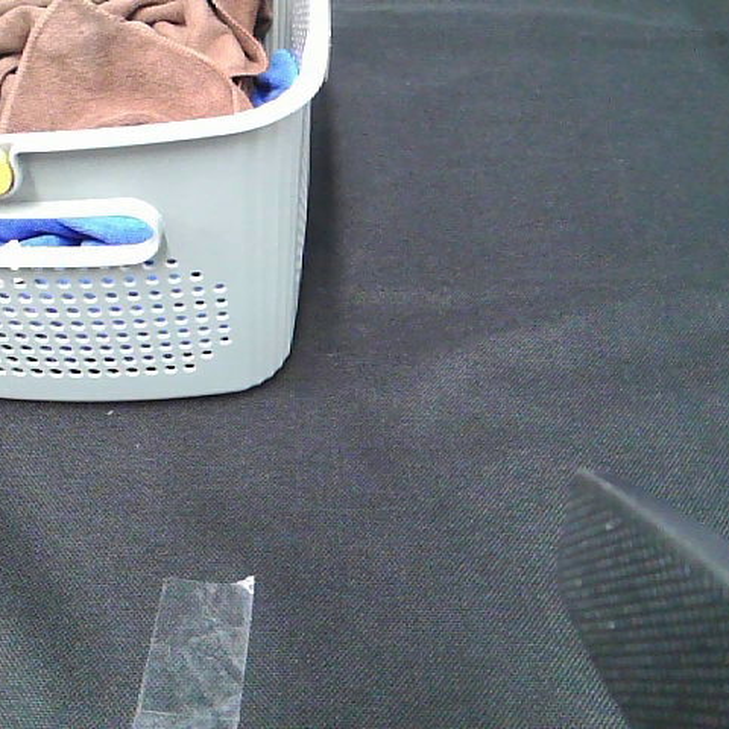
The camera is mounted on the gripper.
Query: Relative to the hand, does the brown towel at (84, 61) fall on the left or right?
Result: Left.
Query: how much left or right till im lined up with the grey perforated basket at (84, 319)
[metres]
Result: Left by 0.083 meters.
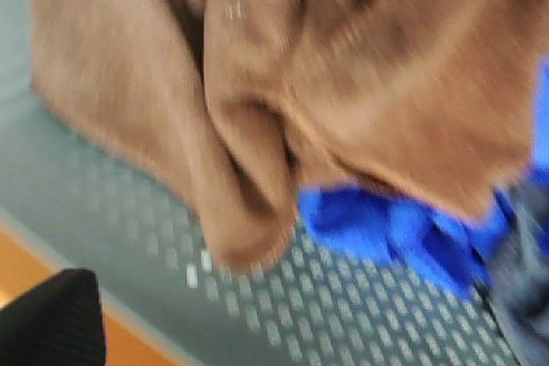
Query: how much left or right till im lined up with the grey perforated basket at (373, 330)
[metres]
Result: Right by 0.009 meters.
